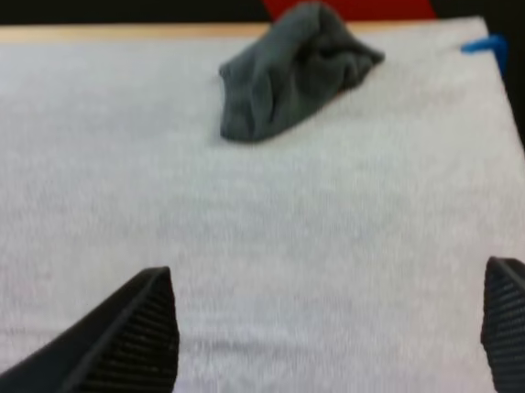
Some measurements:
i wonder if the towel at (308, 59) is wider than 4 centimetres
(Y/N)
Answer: Y
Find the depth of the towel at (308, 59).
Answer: about 23.0 inches
